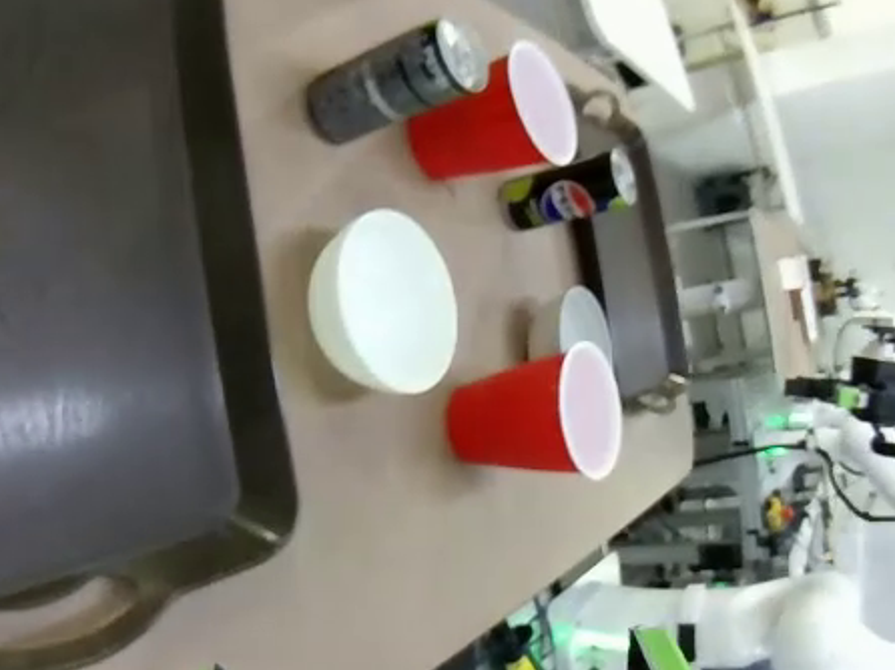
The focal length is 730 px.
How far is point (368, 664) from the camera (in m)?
0.449
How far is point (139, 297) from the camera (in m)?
0.351
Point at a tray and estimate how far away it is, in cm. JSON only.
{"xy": [9, 251], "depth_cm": 29.5}
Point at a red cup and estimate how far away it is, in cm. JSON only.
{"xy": [544, 414], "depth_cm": 46.4}
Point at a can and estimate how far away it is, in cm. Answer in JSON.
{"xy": [428, 67], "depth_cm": 40.3}
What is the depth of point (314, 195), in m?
0.458
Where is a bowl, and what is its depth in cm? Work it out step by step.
Pixel: (384, 301)
Opposite edges: (383, 209), (383, 390)
Apparent size = 390 − 209 = 181 px
True size ≈ 10.9 cm
Distance = focal length × true size ÷ apparent size = 730 × 10.9 ÷ 181 = 44.0 cm
